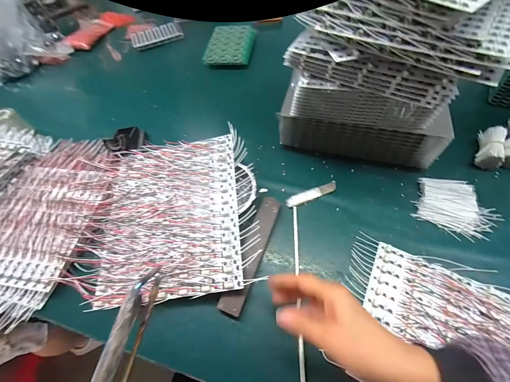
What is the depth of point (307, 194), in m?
0.439
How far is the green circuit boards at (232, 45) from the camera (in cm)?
74.3
